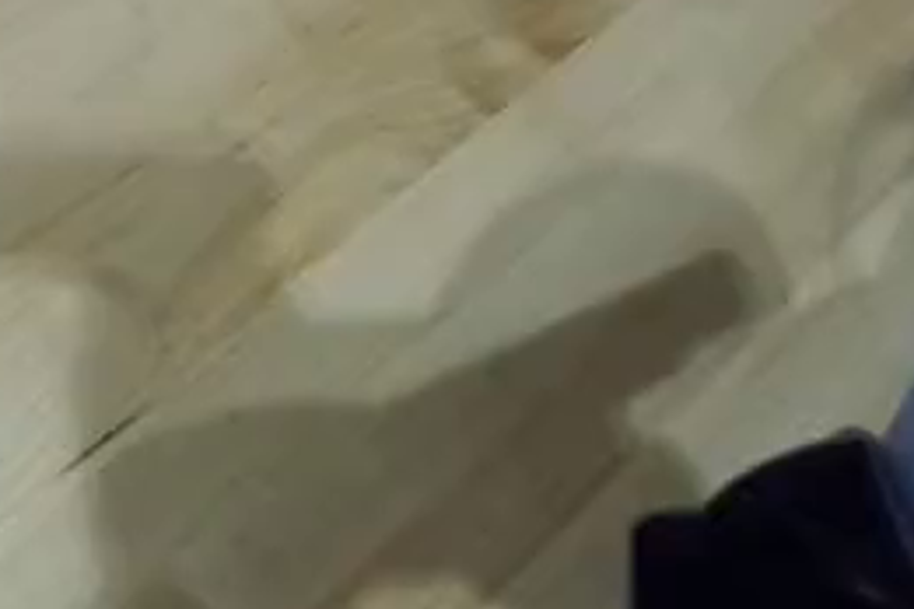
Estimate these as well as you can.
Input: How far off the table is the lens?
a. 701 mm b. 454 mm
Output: b
